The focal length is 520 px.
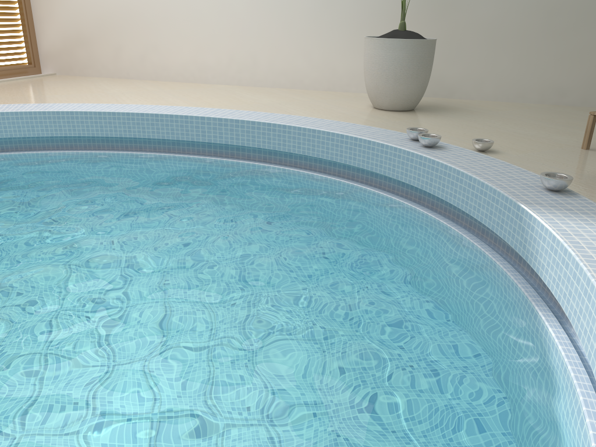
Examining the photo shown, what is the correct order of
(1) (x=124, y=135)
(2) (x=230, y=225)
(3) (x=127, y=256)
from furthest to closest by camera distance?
(1) (x=124, y=135) > (2) (x=230, y=225) > (3) (x=127, y=256)

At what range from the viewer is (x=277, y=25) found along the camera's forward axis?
593 cm

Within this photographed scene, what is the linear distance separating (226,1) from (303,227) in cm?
420

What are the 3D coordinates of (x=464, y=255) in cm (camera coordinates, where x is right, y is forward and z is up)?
(81, 252, -16)

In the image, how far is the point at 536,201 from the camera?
7.41ft

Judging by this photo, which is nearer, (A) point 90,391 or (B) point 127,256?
(A) point 90,391

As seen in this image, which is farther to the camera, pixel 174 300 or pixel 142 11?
pixel 142 11

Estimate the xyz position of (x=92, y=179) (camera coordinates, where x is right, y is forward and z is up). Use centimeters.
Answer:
(-140, 353, 30)

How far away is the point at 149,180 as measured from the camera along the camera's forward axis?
139 inches

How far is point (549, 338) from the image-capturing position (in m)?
1.88

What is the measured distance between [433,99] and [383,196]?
2.75 meters

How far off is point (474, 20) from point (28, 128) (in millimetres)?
4388

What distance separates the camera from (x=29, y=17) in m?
6.70

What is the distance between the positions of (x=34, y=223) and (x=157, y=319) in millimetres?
1282

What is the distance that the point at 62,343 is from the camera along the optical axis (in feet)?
5.85

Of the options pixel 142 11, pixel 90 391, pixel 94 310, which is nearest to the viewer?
pixel 90 391

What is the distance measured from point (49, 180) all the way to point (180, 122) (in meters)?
1.06

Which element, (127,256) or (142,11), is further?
(142,11)

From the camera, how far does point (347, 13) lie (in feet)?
18.6

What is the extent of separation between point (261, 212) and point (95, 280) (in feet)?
3.55

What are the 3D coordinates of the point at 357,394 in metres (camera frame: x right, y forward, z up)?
(0.18, 1.58, -0.52)

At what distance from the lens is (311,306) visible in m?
2.05

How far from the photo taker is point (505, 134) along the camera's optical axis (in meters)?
3.99
